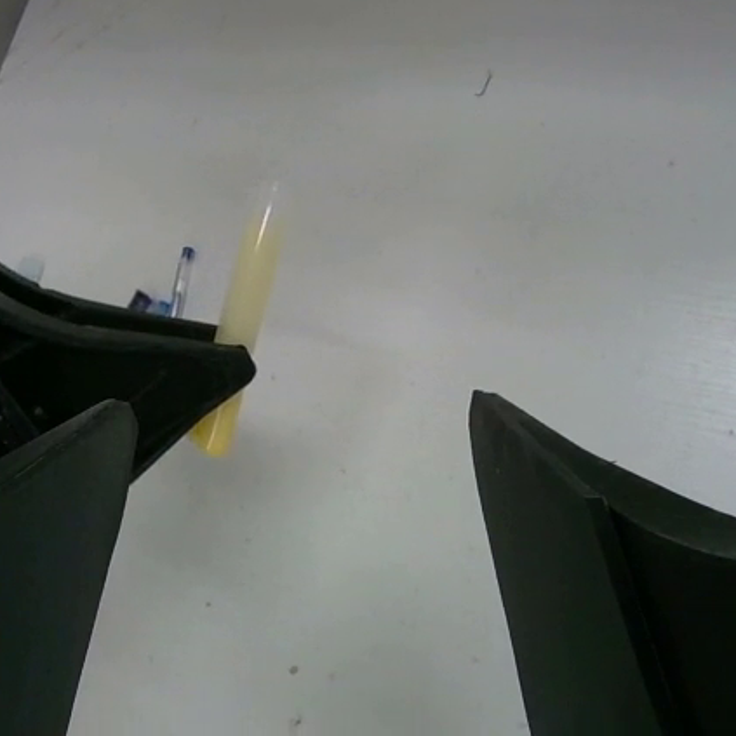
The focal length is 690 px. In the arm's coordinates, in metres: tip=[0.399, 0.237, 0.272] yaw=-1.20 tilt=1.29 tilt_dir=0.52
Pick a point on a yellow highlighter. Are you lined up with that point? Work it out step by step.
Yellow highlighter: pixel (254, 274)
Where the gripper would land if lowered vertically: (542, 514)
Offset right in the picture ≈ -0.071 m
Offset up in the picture ≈ 0.085 m
Picture right, in the arm's axes = (cos(yaw), sin(yaw)) = (cos(-1.20), sin(-1.20)) = (0.362, -0.932)
Picture up, in the arm's axes = (-sin(yaw), cos(yaw)) = (0.932, 0.362)
Move = offset right · picture right + offset up · picture up = -0.071 · (0.362, -0.932) + 0.085 · (0.932, 0.362) = (0.054, 0.097) m
Goal = tip + move = (0.399, 0.237) + (0.054, 0.097) = (0.453, 0.334) m
Distance to move = √(0.054² + 0.097²) = 0.111 m
Lined up (within 0.02 m)? 0.111 ≥ 0.02, so no
